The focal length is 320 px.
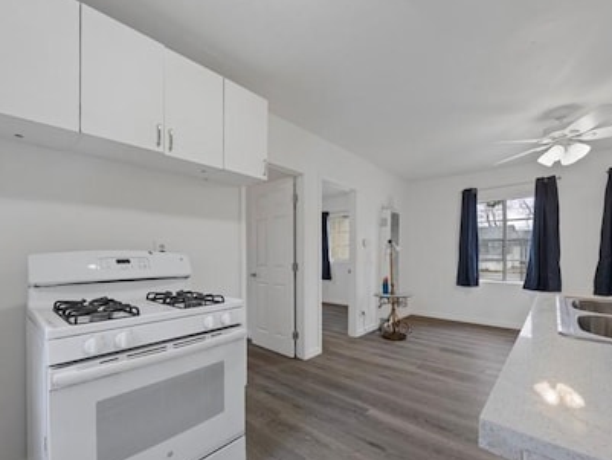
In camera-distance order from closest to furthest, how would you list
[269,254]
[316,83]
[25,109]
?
[25,109] < [316,83] < [269,254]

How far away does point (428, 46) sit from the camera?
208 cm

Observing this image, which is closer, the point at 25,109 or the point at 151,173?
the point at 25,109

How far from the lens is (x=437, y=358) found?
3303 millimetres

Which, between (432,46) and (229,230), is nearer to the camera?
(432,46)

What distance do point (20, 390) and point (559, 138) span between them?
4.25 m

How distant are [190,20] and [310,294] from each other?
98.2 inches

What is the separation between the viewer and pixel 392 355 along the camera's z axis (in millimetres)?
3392

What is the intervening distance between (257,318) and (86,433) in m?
2.77

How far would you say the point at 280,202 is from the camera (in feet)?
11.5

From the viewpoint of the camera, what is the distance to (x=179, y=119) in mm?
1823

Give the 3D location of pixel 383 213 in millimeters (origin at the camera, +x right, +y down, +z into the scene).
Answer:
(1169, -213, 4821)

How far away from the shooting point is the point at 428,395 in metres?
2.46

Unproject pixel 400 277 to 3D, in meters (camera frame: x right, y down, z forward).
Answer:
(1.64, 0.86, 5.47)

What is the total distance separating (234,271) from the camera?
102 inches

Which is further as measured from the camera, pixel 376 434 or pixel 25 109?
pixel 376 434

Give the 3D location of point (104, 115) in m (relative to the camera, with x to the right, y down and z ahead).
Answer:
(-0.94, -0.52, 1.54)

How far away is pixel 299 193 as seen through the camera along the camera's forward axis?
3348 millimetres

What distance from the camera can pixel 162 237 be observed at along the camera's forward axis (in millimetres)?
2175

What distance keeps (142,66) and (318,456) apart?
230 cm

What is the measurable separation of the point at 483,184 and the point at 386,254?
1.79 metres

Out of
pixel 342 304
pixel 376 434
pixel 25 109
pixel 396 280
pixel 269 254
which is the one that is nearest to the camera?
pixel 25 109

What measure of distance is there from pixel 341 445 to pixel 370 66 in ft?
8.06
